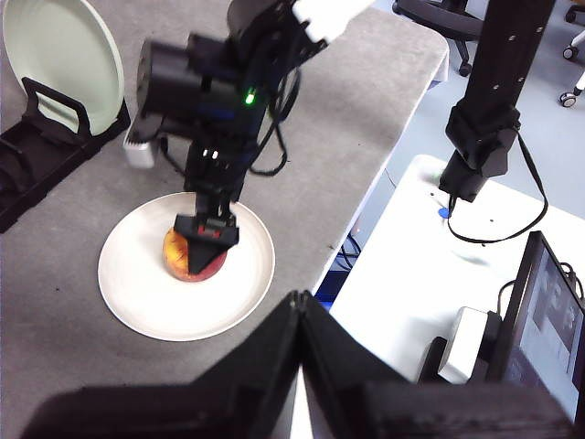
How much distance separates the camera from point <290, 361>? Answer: Approximately 10.2 cm.
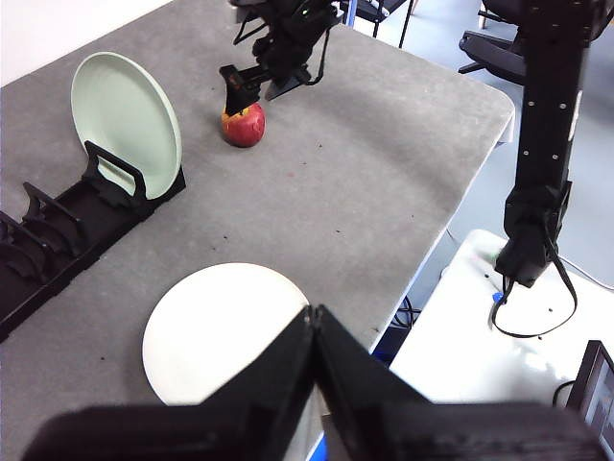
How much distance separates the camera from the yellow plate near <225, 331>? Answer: Approximately 53.8 cm.
